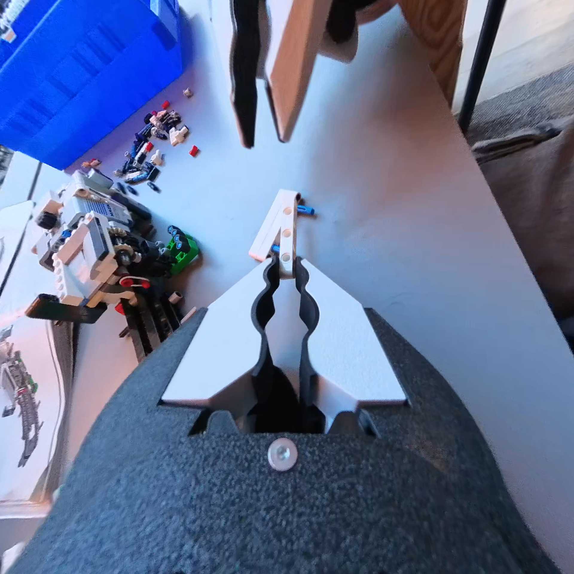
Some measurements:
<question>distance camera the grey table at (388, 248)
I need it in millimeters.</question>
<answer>138 mm</answer>
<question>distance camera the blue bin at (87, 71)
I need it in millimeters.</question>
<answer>282 mm</answer>
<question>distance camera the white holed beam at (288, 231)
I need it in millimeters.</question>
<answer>147 mm</answer>
